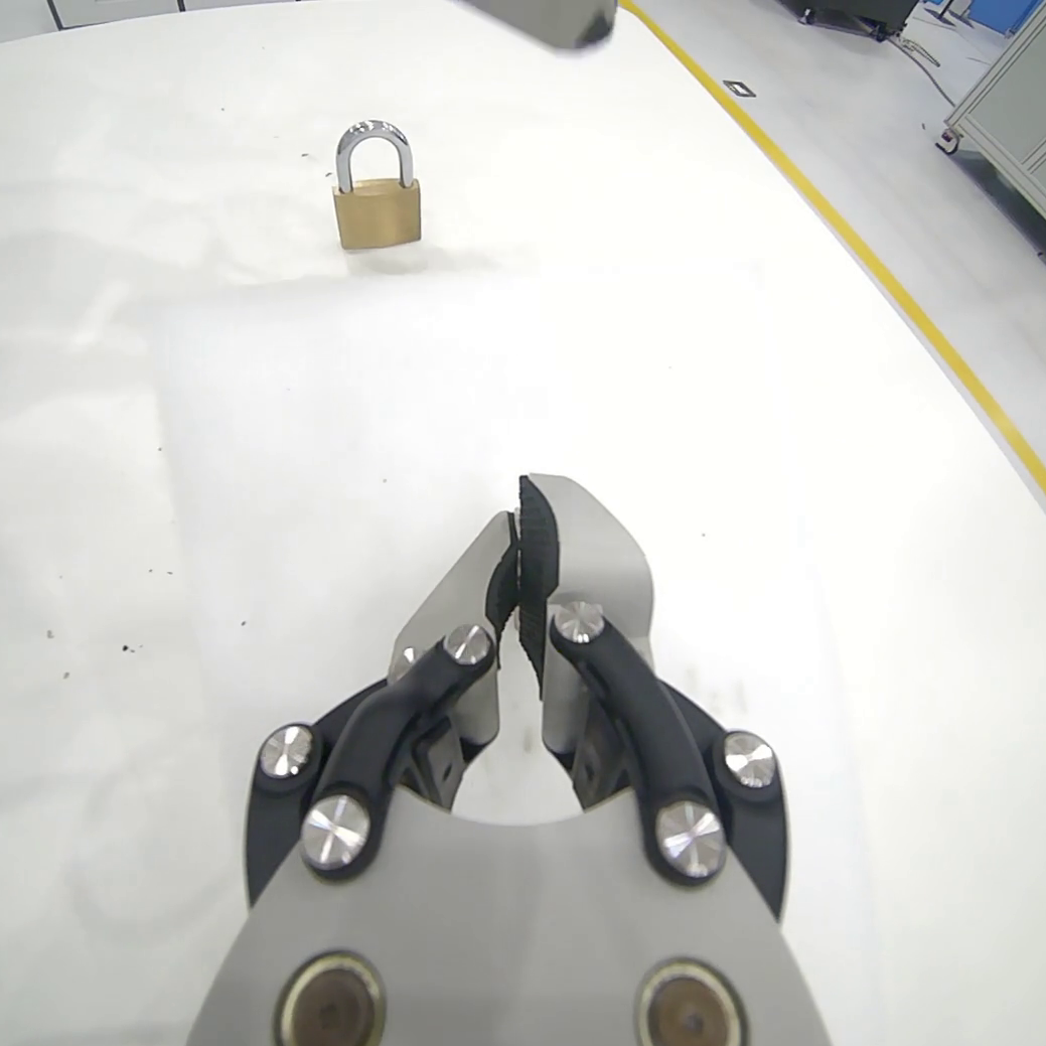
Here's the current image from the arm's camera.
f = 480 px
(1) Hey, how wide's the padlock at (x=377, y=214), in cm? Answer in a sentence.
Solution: The estimated width of the padlock at (x=377, y=214) is 4.3 cm.
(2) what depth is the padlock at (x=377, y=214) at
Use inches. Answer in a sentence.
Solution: In camera coordinates, the padlock at (x=377, y=214) has a depth of 10.0 in.
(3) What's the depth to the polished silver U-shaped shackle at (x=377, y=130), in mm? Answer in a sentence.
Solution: The camera is separated from the polished silver U-shaped shackle at (x=377, y=130) by 230 mm.
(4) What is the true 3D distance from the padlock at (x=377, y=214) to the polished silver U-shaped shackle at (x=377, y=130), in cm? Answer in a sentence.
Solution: A straight line from the padlock at (x=377, y=214) to the polished silver U-shaped shackle at (x=377, y=130) would be 3.8 cm long.
